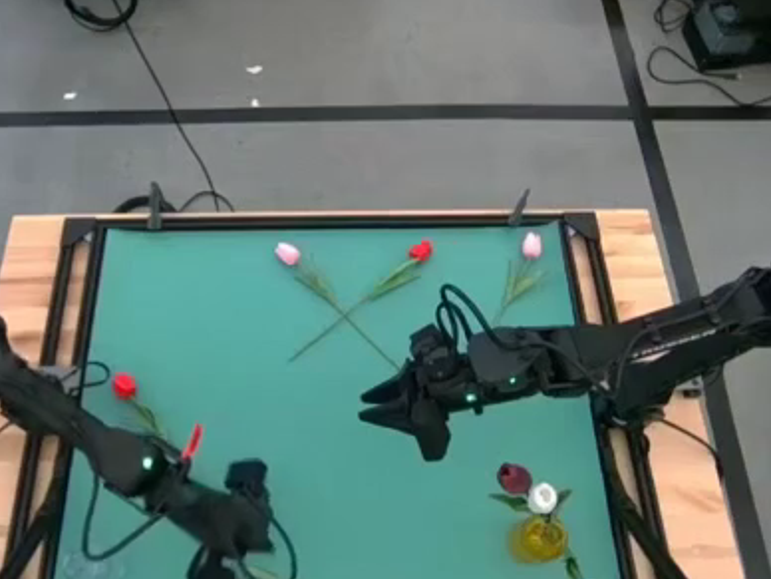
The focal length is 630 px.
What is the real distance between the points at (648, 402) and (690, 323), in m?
0.244
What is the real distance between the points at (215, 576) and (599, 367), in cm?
51.5
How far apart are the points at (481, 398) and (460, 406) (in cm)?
2.8
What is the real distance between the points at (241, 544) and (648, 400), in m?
0.592
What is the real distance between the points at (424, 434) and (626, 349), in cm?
24.3
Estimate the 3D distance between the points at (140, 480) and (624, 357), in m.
0.563
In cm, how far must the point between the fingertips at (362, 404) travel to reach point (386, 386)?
3.8
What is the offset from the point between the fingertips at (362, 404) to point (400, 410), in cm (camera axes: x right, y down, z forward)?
4.2, 0.1, -4.3
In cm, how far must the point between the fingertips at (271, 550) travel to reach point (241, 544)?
7.8
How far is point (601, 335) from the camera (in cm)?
71.0
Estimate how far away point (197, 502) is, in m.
0.694
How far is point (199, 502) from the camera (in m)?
0.695
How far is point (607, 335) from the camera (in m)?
0.708
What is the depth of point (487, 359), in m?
0.663
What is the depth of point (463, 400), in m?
0.740
